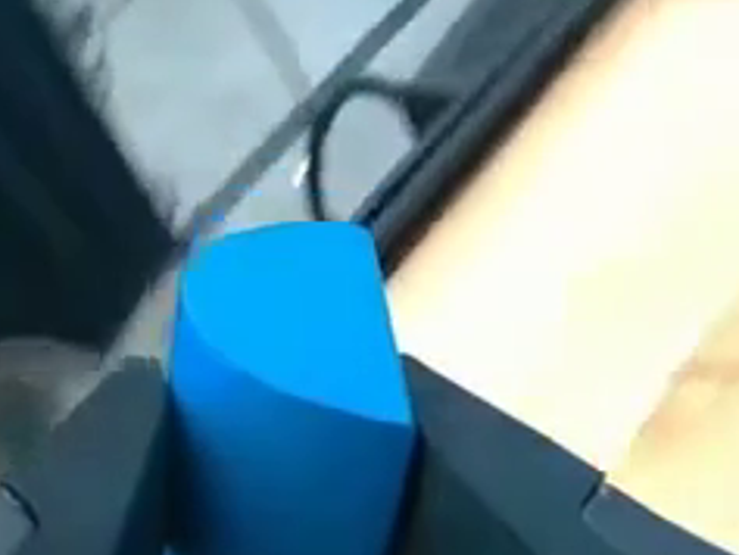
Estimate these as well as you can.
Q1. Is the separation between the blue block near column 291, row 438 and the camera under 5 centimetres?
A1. No.

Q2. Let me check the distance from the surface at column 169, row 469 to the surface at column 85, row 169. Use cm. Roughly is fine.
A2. 150

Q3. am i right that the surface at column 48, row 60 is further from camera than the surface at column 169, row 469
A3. Yes.

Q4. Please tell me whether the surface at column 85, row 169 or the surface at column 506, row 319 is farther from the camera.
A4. surface at column 85, row 169

